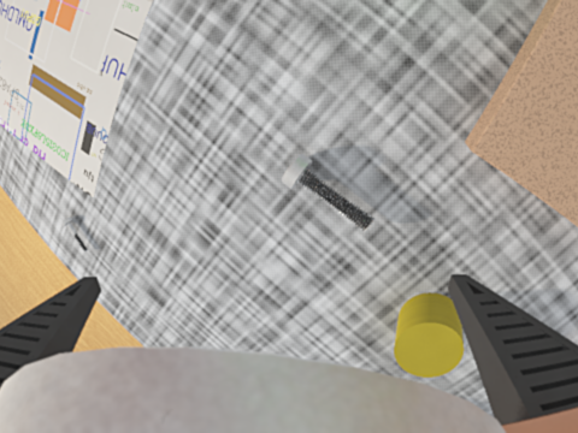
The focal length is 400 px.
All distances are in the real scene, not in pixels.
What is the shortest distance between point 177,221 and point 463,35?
20.8 centimetres

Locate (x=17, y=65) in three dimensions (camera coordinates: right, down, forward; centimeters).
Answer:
(-23.2, -12.7, 27.0)

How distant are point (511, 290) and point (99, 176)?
289 millimetres

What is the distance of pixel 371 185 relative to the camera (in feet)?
0.705

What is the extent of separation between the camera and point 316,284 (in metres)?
0.246

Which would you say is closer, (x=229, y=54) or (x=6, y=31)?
(x=229, y=54)

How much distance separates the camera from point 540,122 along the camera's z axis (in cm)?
15.0

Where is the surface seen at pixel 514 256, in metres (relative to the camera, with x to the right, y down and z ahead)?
(0.127, 0.023, 0.201)

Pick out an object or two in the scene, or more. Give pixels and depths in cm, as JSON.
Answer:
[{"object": "cylinder", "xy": [429, 336], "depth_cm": 19.9}, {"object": "bolt", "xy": [329, 195], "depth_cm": 21.1}]

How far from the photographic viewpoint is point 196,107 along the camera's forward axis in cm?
23.2

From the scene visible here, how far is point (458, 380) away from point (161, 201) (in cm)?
23.5

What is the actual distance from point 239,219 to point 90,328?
169.4 cm

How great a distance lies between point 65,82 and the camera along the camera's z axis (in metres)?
0.258

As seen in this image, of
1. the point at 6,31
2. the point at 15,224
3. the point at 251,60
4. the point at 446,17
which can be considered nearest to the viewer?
the point at 446,17

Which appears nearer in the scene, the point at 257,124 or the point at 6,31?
the point at 257,124

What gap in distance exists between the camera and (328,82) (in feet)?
0.667

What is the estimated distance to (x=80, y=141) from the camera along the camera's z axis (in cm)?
27.0

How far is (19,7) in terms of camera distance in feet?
0.825
